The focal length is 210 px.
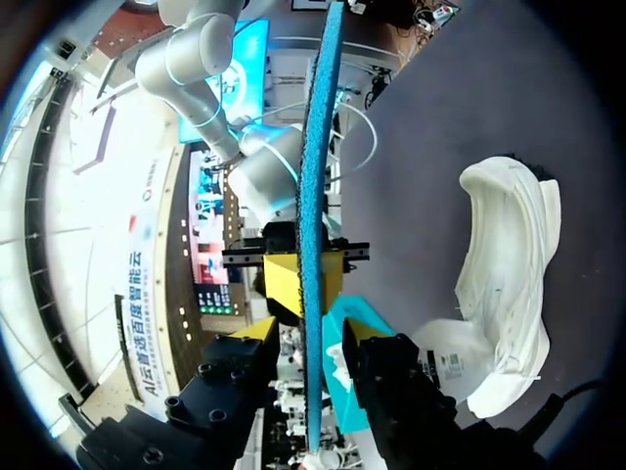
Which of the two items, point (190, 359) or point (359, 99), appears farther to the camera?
point (190, 359)

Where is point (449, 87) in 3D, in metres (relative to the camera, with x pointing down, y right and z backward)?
(-0.251, 0.229, -0.212)

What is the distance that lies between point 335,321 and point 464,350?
0.441 m

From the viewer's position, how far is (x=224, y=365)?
64 mm

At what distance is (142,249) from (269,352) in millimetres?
6892

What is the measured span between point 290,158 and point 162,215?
6349 mm

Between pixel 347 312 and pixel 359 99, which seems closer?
pixel 347 312

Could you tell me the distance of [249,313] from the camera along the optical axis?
22.464ft

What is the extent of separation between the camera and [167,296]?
497.2 cm

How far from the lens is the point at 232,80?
42.09 inches

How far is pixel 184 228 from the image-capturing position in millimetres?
5796

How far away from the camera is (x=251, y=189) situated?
0.988ft

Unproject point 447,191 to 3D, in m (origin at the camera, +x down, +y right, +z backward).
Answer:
(-0.080, 0.225, -0.282)

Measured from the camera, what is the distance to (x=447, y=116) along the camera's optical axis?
24.1cm

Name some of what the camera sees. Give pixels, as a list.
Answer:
- shoe (509,284)

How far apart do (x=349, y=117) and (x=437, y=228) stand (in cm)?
328.4

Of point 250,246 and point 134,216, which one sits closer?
point 250,246

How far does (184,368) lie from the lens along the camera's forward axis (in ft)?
15.665
